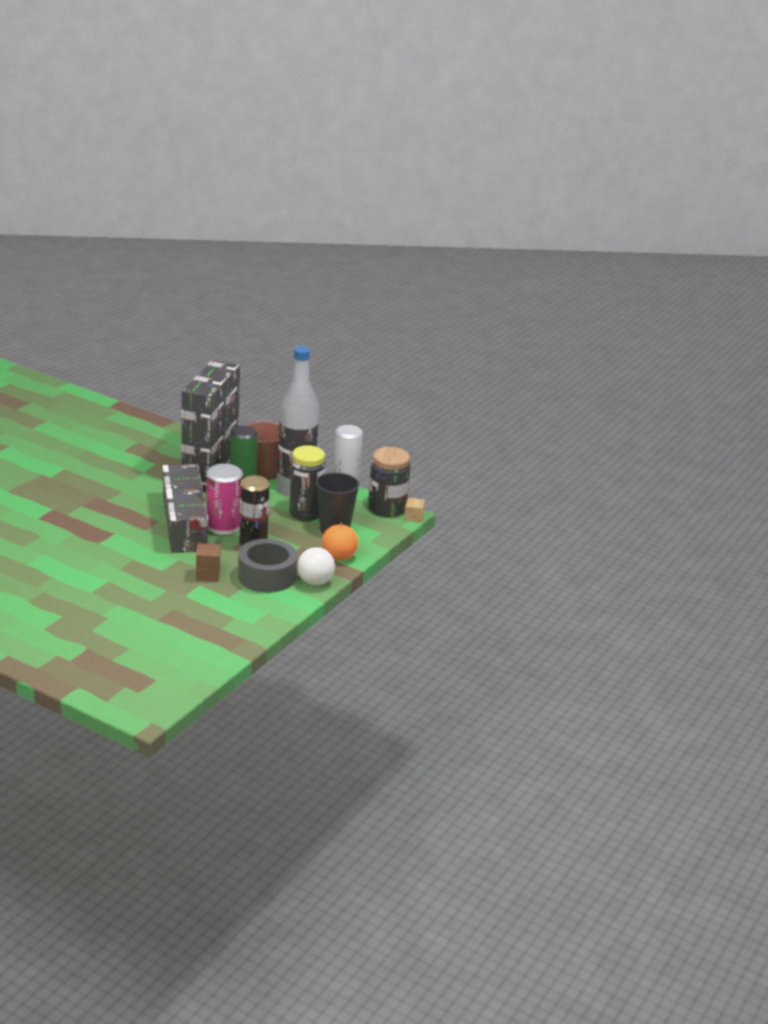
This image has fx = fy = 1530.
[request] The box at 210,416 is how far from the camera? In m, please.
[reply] 2.92 meters
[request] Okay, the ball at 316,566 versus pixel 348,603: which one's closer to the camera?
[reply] the ball at 316,566
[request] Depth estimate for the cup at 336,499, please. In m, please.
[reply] 2.84 meters
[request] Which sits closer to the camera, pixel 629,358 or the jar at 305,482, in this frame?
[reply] the jar at 305,482
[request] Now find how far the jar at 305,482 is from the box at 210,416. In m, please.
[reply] 0.23 meters
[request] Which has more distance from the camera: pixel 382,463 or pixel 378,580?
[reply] pixel 378,580
